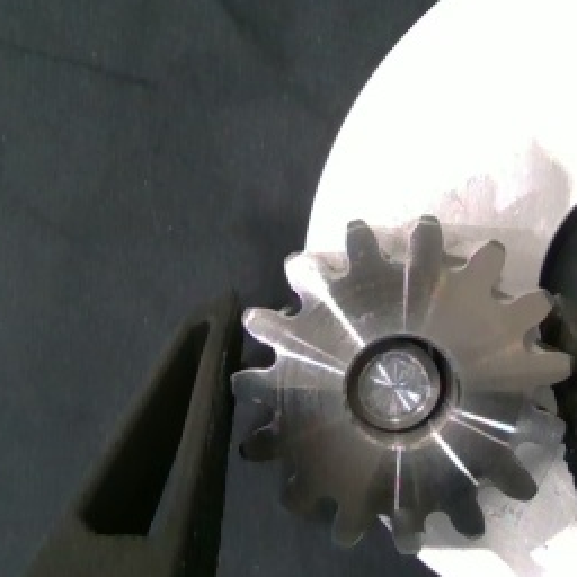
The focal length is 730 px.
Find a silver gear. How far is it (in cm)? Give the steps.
Position in the image: (413, 366)
Edge pixels: (385, 515), (419, 219)
Size in pixels = √((419 − 385)² + (515 − 219)²) = 298 px
Real size ≈ 4.3 cm
Depth = focal length × real size ÷ size in pixels = 730 × 4.3 ÷ 298 = 10.5 cm
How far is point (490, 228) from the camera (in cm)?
13.5
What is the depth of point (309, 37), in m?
0.14
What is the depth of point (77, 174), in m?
0.14
